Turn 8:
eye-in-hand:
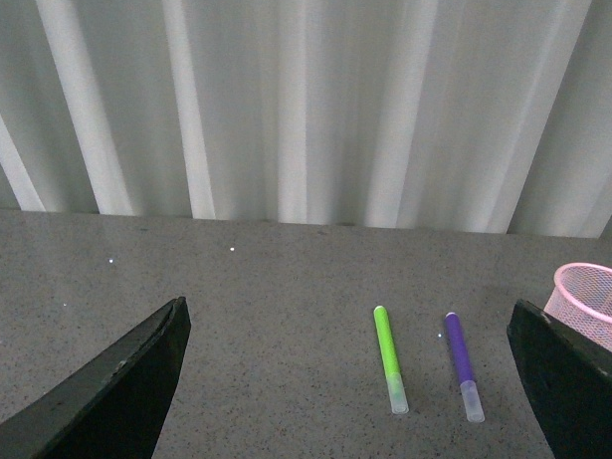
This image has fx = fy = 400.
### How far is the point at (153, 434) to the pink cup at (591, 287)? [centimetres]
48.0

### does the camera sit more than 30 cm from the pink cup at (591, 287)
yes

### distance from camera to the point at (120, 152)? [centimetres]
61.1

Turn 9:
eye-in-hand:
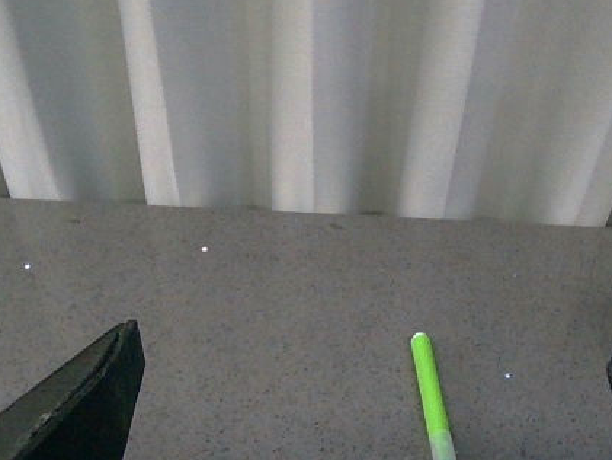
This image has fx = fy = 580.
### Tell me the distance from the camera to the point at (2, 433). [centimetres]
7.1

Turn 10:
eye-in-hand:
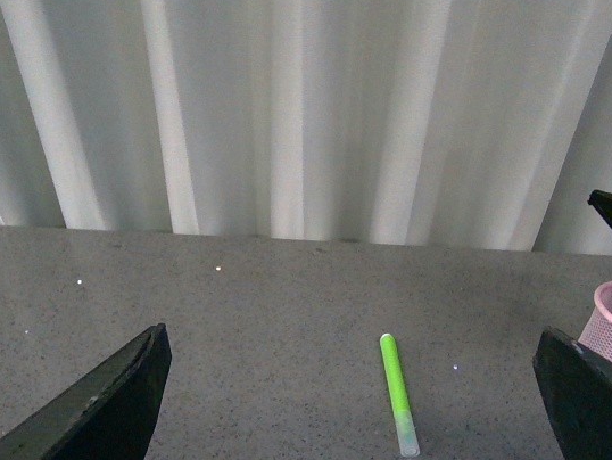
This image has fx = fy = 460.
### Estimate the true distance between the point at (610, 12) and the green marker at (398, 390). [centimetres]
45.3

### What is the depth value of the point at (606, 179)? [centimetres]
60.7

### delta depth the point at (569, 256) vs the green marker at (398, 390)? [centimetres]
24.5

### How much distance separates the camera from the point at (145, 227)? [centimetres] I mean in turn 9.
63.2

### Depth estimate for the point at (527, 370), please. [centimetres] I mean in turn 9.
45.6

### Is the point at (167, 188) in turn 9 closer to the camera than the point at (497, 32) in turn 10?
no

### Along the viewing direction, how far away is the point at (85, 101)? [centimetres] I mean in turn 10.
57.8

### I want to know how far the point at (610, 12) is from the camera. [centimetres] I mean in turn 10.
48.9

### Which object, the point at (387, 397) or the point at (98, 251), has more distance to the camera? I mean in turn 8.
point at (98, 251)

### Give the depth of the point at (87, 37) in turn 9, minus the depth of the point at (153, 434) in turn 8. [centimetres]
51.0

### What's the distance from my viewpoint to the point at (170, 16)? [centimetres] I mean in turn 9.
54.6

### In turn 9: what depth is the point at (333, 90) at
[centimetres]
58.0

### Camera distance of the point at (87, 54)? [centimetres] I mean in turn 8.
52.5

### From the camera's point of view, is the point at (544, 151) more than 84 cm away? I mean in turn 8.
no

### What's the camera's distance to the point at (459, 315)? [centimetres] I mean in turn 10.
52.4

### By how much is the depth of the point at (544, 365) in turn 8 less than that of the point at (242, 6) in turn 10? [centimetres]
44.4

